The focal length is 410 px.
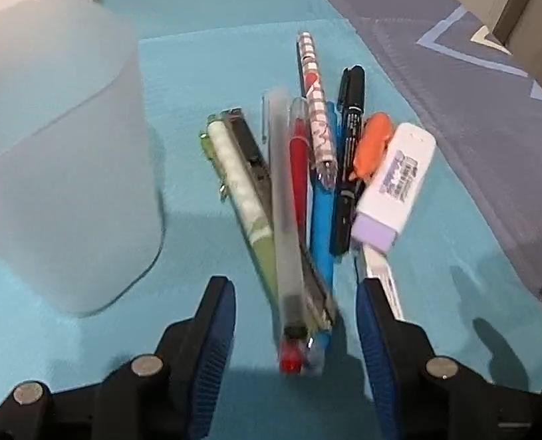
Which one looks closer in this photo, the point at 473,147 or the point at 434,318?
the point at 434,318

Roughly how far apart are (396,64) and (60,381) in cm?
27.1

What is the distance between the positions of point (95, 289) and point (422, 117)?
0.203 m

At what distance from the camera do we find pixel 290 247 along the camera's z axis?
15.3 cm

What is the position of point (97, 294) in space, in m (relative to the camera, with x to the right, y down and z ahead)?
(-0.065, 0.028, 0.141)

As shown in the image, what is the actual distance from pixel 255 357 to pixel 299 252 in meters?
0.044

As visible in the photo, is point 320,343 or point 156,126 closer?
point 320,343

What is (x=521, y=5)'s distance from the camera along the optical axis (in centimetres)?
65.7

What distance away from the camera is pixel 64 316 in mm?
147

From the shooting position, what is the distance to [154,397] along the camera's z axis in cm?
7.5

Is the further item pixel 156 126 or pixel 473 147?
pixel 473 147

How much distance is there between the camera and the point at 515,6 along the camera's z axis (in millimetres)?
660

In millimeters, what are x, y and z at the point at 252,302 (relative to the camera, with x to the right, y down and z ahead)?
(-8, 33, 161)

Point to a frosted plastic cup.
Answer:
(34,158)

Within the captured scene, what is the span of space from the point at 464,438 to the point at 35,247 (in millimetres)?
113

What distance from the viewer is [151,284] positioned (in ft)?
0.524

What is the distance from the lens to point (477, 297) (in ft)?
0.558

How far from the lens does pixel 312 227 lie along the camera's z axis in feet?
0.573
